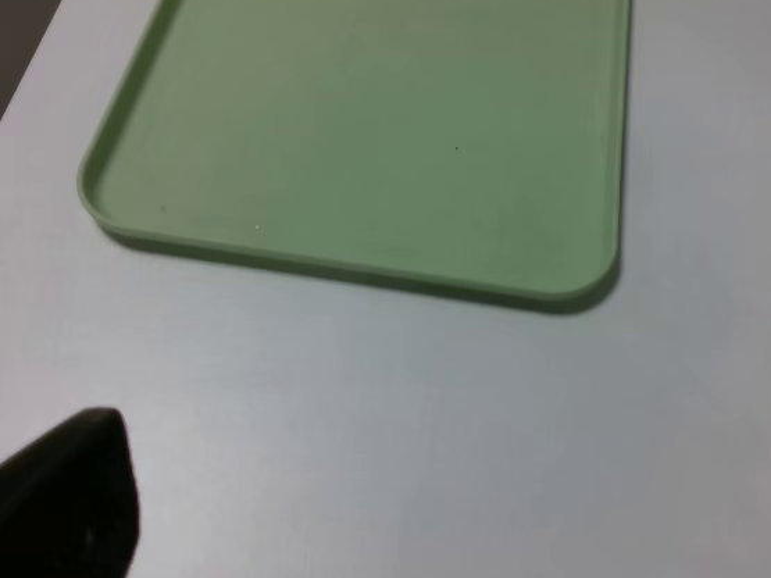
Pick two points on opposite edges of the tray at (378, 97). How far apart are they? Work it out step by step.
Real size ≈ 25.8 cm
Edge pixels: (123, 85), (622, 109)
Size in pixels = √((622 − 123)² + (109 − 85)²) = 500 px
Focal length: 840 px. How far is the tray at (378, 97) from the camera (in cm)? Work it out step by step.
Depth = focal length × real size ÷ size in pixels = 840 × 25.8 ÷ 500 = 43.3 cm
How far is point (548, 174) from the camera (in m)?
0.42
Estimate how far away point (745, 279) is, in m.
0.40
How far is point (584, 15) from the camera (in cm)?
48.7
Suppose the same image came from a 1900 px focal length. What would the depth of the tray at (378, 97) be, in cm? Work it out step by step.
Depth = focal length × real size ÷ size in pixels = 1900 × 25.8 ÷ 500 = 98.0 cm
